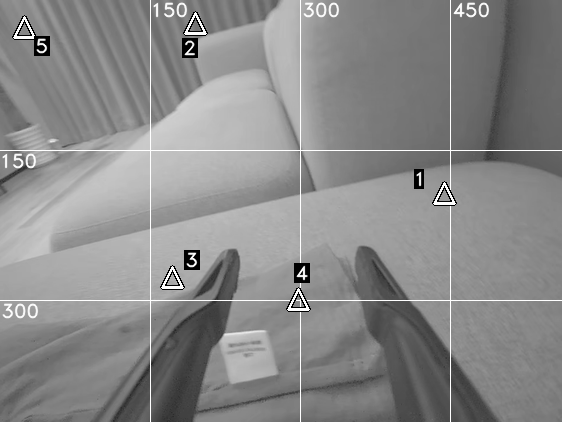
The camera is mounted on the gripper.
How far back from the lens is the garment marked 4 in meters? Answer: The camera is 0.19 m from the garment marked 4.
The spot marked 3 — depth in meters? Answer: 0.28 m, roughly.
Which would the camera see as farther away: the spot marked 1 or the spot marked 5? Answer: The spot marked 5 sits farther back.
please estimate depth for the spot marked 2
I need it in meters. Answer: About 3.20 m.
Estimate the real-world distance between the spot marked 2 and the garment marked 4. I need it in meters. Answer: My estimate is 3.73 m.
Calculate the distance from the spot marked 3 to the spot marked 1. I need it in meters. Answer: Close to 0.30 m.
